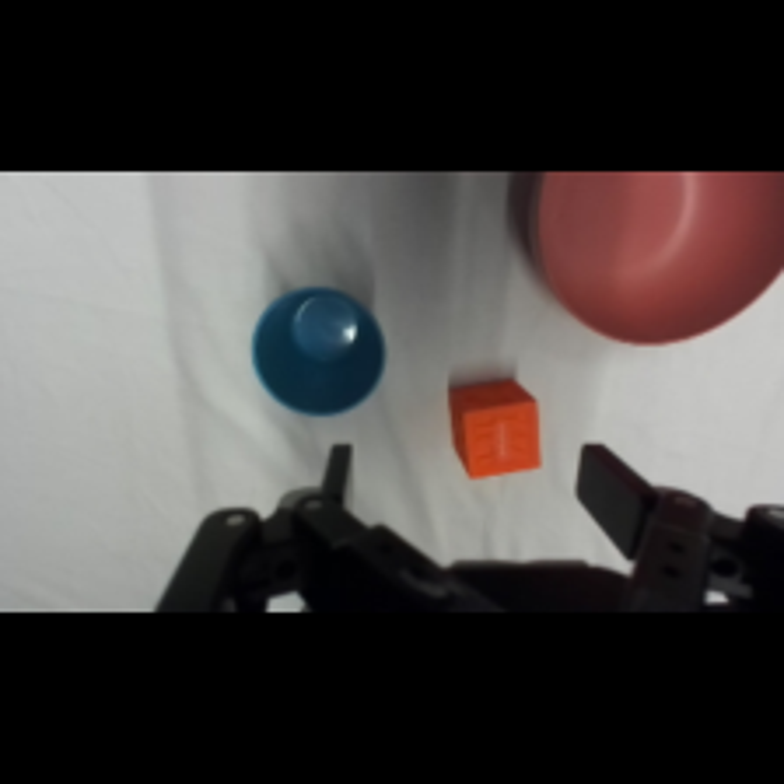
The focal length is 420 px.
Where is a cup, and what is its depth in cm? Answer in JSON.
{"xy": [320, 351], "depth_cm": 32.6}
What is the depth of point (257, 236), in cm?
30.0
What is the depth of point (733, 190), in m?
0.293
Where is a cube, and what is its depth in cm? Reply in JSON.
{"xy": [495, 428], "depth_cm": 30.6}
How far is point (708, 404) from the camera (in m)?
0.367
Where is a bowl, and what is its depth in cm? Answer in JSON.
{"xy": [638, 253], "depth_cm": 31.8}
